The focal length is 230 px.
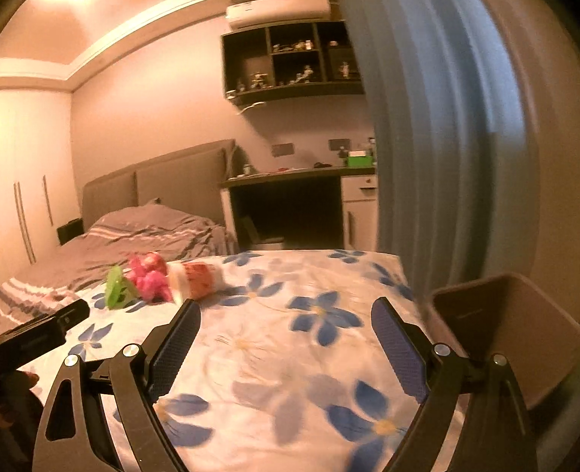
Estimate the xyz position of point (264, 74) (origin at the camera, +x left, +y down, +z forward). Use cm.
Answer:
(19.2, -127.0, 151.1)

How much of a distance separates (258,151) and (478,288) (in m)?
1.81

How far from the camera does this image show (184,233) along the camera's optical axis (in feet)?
4.33

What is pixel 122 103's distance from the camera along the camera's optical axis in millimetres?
1656

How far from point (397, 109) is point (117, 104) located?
8.355 feet

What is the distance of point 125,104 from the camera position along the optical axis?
1661mm

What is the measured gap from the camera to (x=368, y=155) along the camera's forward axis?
152.3 cm

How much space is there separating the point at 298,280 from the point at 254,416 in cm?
23.8

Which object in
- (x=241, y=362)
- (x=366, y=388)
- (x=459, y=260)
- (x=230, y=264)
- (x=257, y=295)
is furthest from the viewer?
(x=459, y=260)

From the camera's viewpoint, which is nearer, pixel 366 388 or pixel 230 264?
pixel 366 388

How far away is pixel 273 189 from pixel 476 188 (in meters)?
1.35

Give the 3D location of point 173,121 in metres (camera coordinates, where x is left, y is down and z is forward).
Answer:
(1.032, -1.030, 1.726)

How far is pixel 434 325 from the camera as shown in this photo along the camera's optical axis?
0.25 m

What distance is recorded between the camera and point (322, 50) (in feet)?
4.30

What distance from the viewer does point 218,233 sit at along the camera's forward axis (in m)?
1.39

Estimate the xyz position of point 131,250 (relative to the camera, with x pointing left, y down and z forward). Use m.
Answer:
(0.927, 0.082, 1.143)

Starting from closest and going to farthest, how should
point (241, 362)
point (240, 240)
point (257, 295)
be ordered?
point (241, 362) → point (257, 295) → point (240, 240)

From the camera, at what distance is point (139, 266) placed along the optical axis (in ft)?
1.20

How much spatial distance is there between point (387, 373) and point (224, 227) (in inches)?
60.01

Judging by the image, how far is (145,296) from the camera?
13.54 inches

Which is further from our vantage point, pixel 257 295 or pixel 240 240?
pixel 240 240

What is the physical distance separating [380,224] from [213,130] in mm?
1504
